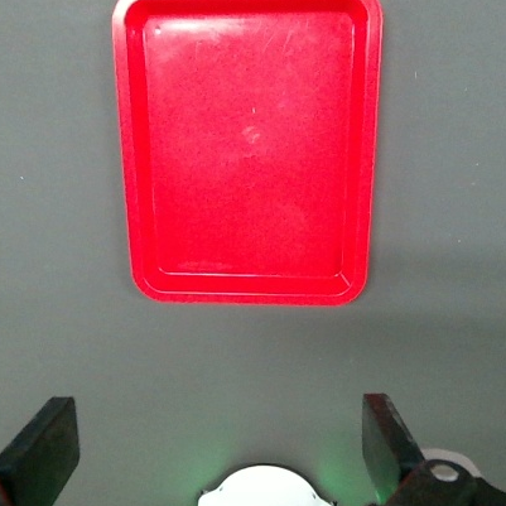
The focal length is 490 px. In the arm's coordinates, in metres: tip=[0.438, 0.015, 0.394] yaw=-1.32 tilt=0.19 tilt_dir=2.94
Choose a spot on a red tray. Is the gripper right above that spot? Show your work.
Red tray: at (250, 143)
Where the gripper would land: (273, 205)
Error right in the picture ≈ -0.024 m
Error up in the picture ≈ 0.070 m
Picture right, in the arm's axes = (cos(yaw), sin(yaw)) = (cos(-1.32), sin(-1.32)) = (0.248, -0.969)
Picture up, in the arm's axes = (-sin(yaw), cos(yaw)) = (0.969, 0.248)
Move = error right × picture right + error up × picture up = -0.024 × (0.248, -0.969) + 0.070 × (0.969, 0.248) = (0.062, 0.041) m
New position = tip + move = (0.438, 0.015) + (0.062, 0.041) = (0.500, 0.056) m
Distance to move = √(0.062² + 0.041²) = 0.074 m
Lined up (within 0.02 m)? 0.074 ≥ 0.02, so no
